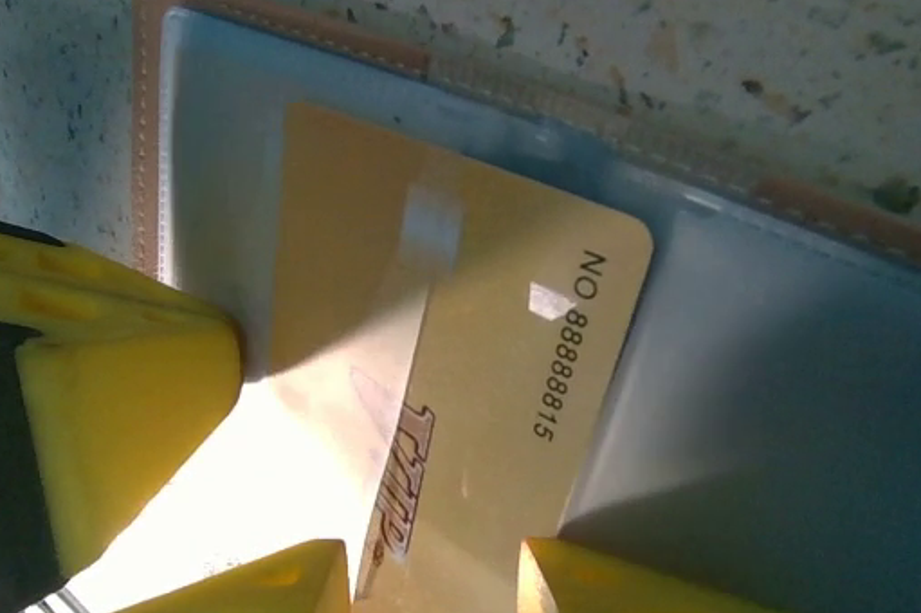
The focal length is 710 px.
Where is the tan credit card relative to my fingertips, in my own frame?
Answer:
For the jaws to reach the tan credit card, they need to travel 0.4 inches to the right, 1.4 inches up and 0.7 inches forward.
